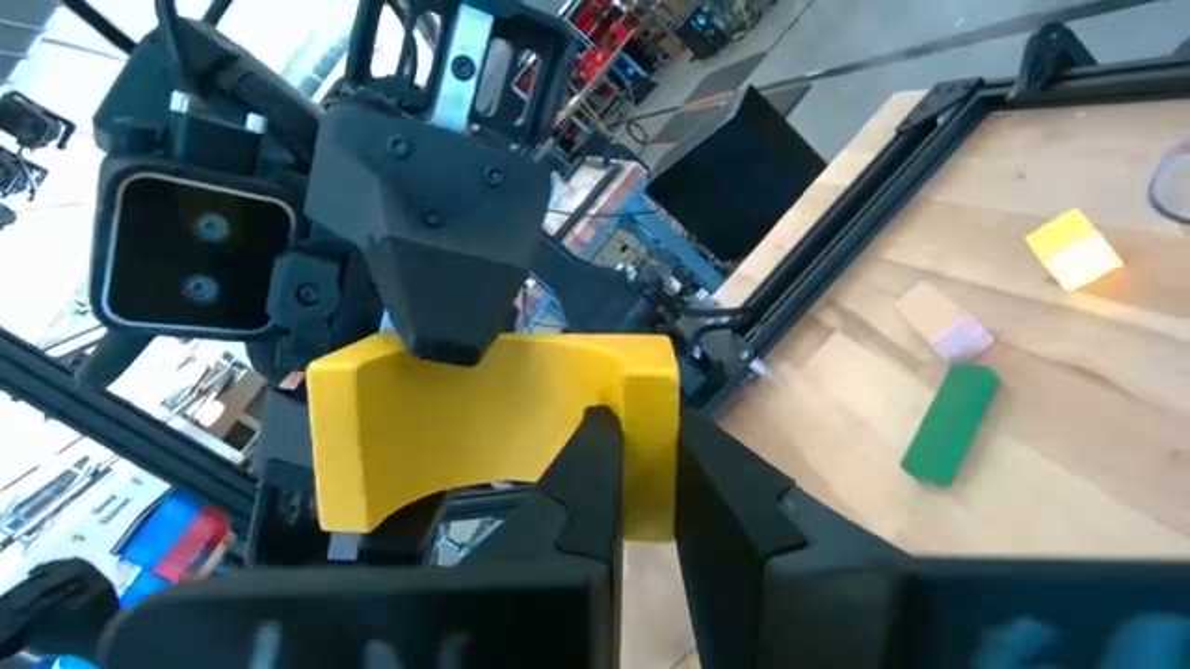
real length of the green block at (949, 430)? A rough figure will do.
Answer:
That's around 8 cm.
